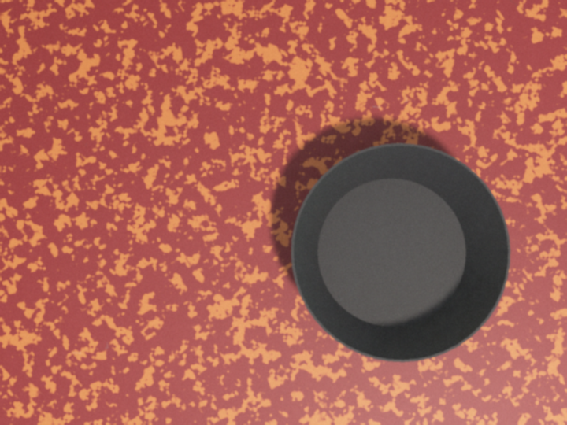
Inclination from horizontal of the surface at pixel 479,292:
72 degrees
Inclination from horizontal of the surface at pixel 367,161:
72 degrees
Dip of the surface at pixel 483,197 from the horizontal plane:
73 degrees
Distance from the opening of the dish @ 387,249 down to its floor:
5.0cm
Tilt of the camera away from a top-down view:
3 degrees
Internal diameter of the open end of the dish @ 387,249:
13.5cm
